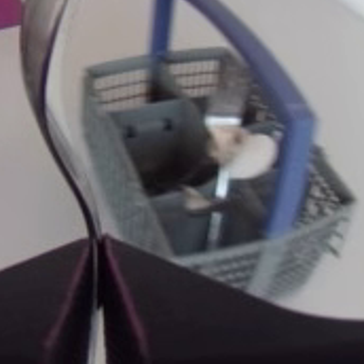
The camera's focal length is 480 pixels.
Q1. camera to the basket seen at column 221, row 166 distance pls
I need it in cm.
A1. ~34.2 cm.

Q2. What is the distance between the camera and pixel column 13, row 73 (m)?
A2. ~0.608 m.

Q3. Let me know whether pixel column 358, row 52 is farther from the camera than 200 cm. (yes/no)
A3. No.

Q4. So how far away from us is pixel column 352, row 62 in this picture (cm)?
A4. ~71.1 cm.

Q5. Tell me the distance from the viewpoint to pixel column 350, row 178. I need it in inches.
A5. ~20.8 in.

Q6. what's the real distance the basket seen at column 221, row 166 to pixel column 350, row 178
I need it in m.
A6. ~0.250 m.

